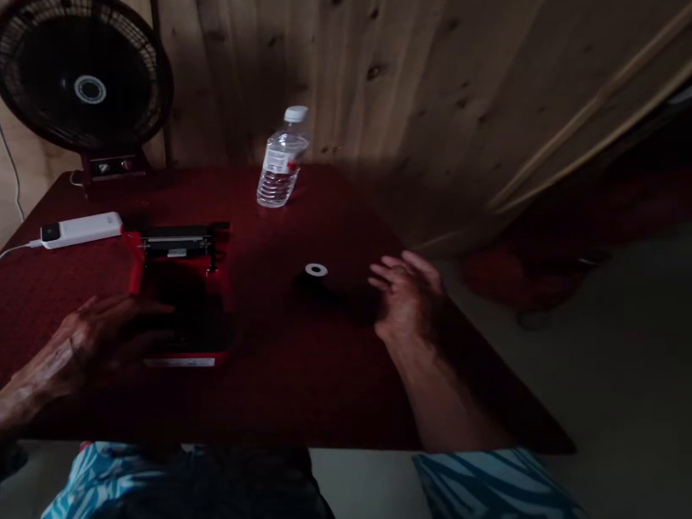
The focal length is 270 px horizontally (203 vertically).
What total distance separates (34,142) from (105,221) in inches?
22.28

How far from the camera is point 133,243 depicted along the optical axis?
0.234 meters

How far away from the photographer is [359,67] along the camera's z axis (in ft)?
2.555

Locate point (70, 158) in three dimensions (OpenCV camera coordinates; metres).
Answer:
(-0.750, -0.418, 0.555)

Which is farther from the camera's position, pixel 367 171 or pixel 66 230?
pixel 367 171

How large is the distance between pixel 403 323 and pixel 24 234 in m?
0.633

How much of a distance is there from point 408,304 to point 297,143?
0.352 m

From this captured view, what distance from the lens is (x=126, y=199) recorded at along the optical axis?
1.515 ft

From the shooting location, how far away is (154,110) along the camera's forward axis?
1.460 feet

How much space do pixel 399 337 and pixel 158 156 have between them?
2.577ft

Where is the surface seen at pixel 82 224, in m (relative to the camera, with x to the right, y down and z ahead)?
(-0.424, -0.084, 0.343)

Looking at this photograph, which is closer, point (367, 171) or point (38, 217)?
point (38, 217)

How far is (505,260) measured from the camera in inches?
64.46

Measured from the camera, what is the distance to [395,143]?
3.380ft

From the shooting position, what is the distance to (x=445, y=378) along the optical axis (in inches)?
14.13

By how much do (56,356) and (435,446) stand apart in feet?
1.166

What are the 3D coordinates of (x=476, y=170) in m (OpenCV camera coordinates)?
(0.384, -0.401, 1.279)

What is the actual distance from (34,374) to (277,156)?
504 millimetres

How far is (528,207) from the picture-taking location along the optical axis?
1601mm

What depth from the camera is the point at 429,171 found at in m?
1.179
